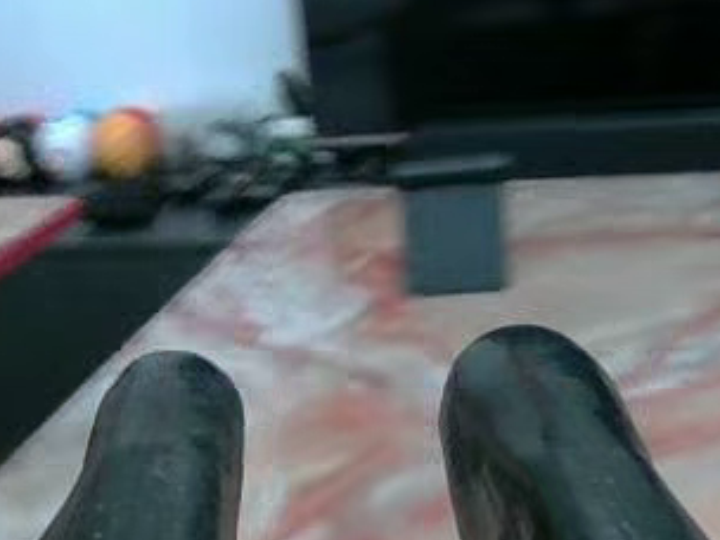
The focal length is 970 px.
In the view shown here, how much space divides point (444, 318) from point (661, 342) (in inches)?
4.69

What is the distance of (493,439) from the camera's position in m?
0.082

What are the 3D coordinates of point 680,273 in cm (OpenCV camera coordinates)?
(18.7, 0.4, 58.6)

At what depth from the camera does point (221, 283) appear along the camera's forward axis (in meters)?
0.647

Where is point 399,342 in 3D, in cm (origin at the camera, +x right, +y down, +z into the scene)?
(2.0, 4.1, 53.3)

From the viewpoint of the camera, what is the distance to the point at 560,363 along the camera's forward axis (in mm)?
93

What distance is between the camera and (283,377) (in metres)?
0.504

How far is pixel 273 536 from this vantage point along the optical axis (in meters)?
0.373

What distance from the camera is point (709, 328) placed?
51.4 cm

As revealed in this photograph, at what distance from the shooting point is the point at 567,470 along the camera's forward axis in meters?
0.075

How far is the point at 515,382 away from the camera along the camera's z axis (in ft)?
0.292

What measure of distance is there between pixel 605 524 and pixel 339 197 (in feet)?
2.449

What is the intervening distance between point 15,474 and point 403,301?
0.832 feet

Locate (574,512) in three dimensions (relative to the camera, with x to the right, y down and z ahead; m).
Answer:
(0.015, 0.018, 0.070)

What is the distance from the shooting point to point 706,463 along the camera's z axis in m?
0.398
